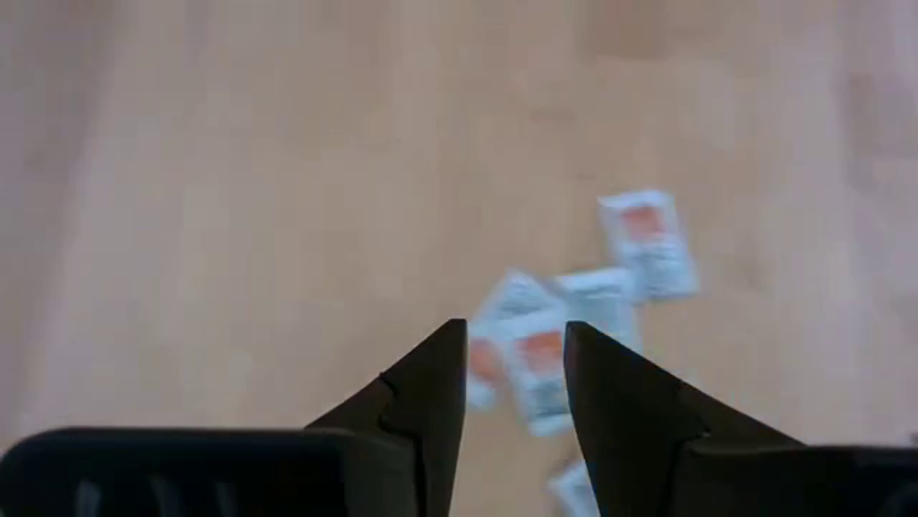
Q: How far should the hand move laterally to line up with the white packet at pixel (639, 216)? (in inches)
A: 3.0 in to the right
Q: how much further forward from the jaw tips to the white packet at pixel (639, 216)
(in inches)
A: 5.0 in
